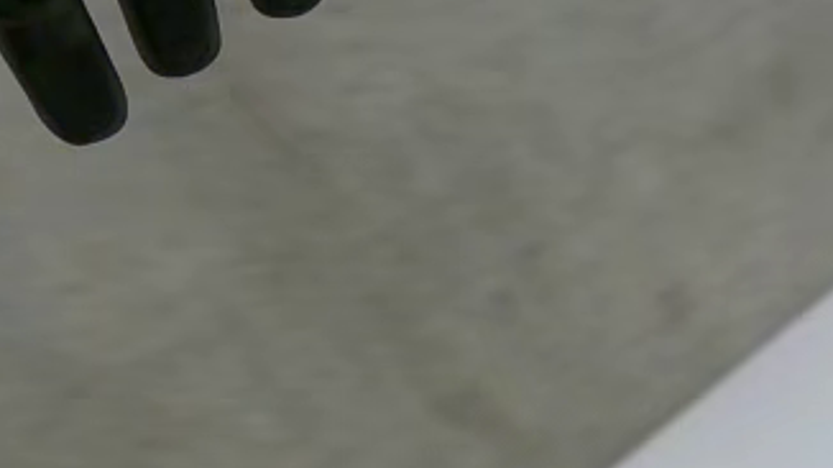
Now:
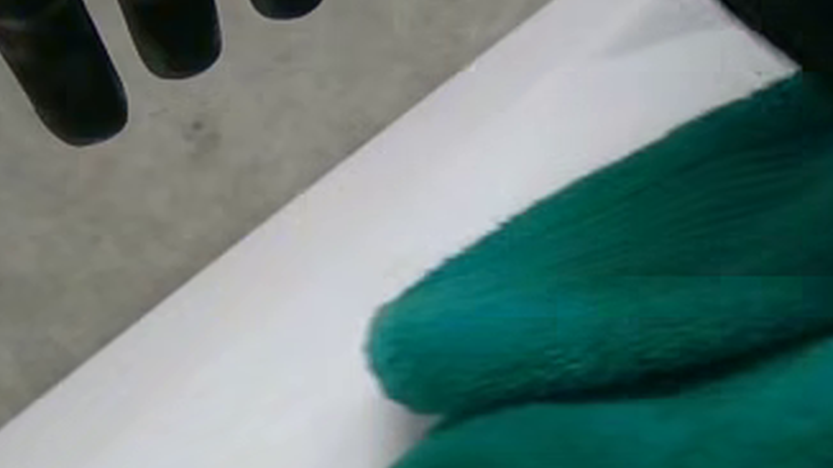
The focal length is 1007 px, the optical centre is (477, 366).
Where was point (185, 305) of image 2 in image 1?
[659, 460]
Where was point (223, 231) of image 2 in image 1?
[689, 387]
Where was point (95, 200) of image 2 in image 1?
[586, 365]
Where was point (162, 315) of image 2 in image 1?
[639, 467]
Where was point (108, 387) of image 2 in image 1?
out of view
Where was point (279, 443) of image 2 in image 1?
out of view
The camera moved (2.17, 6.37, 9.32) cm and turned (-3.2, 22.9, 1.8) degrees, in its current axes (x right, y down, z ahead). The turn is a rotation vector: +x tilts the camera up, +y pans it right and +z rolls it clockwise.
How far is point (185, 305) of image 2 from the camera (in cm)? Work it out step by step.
Same point in image 1: (659, 460)
Lens distortion: small
With the camera's turn undone = (659, 460) rotated by (3.2, -22.9, -1.8) degrees = (253, 404)
Shift in y = 404 − 305 = 99 px
Pixels from centre = 404 − 366 = 38 px
Depth = (focal length × move down − pixels from centre × move ahead) ÷ shift = (1007 × 6.37 − 38 × 9.32) ÷ 99 = (6414.59 − 354.16) ÷ 99 = 6060.43 ÷ 99 = 61.2 cm
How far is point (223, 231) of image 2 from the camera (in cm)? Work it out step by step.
Same point in image 1: (689, 387)
Lens distortion: small
With the camera's turn undone = (689, 387) rotated by (3.2, -22.9, -1.8) degrees = (281, 330)
Shift in y = 330 − 231 = 99 px
Pixels from centre = 330 − 366 = -36 px
Depth = (focal length × move down − pixels from centre × move ahead) ÷ shift = (1007 × 6.37 − (-36) × 9.32) ÷ 99 = (6414.59 − (-335.52)) ÷ 99 = 6750.11 ÷ 99 = 68.2 cm
